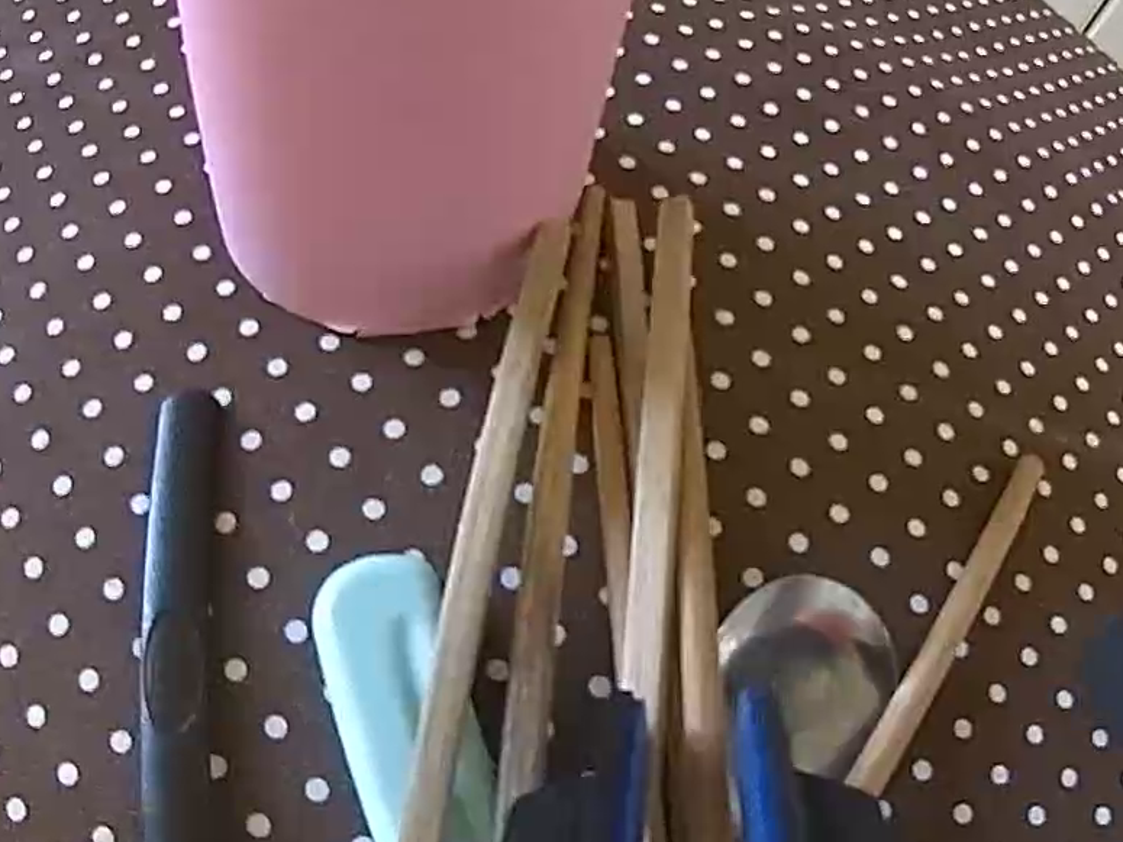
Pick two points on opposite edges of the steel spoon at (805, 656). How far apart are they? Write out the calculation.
Actual size: about 3.1 cm
Edge pixels: (748, 597), (873, 728)
Size in pixels = sqrt((873 - 748)^2 + (728 - 597)^2) = 181 px
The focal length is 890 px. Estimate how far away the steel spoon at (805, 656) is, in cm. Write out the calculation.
Distance from the camera = focal length * actual size / size in pixels = 890 * 3.1 / 181 = 15.2 cm
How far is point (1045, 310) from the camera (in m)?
0.214
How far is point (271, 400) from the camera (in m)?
0.147
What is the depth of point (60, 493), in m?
0.129
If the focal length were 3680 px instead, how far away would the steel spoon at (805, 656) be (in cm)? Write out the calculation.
Distance from the camera = focal length * actual size / size in pixels = 3680 * 3.1 / 181 = 63.0 cm
